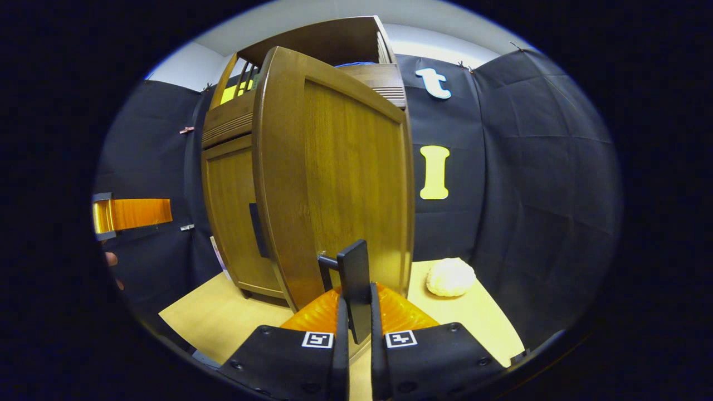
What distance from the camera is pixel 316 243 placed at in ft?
0.482

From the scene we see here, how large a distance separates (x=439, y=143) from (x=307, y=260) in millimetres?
944

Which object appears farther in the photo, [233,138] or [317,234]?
[233,138]

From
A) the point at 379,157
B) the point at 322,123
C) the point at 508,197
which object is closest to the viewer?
the point at 322,123

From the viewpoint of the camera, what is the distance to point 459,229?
0.958m

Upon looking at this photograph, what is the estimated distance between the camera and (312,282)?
0.137 m

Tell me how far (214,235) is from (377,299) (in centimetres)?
52.7

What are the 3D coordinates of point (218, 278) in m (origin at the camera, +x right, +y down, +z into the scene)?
(-0.702, 0.417, 0.619)

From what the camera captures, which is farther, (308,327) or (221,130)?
(221,130)

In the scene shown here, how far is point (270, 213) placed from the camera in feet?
0.346

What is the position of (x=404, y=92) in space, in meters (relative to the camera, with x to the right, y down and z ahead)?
(0.094, -0.258, 0.286)

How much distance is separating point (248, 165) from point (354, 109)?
0.985ft

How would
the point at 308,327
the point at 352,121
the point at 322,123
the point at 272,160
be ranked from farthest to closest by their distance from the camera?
1. the point at 352,121
2. the point at 322,123
3. the point at 272,160
4. the point at 308,327

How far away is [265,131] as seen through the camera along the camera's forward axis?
94 millimetres

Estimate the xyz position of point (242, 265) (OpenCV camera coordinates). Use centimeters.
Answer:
(-35.6, 21.3, 43.7)

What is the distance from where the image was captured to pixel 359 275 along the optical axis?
0.392 ft

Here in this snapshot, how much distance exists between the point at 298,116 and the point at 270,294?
57.5 centimetres

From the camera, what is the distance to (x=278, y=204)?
0.110 metres

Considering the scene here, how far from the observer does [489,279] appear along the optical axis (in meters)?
0.794

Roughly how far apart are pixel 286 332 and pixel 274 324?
0.538m

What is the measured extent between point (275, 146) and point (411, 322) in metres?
0.147

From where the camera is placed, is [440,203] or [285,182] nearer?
[285,182]

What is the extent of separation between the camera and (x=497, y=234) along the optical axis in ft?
2.587
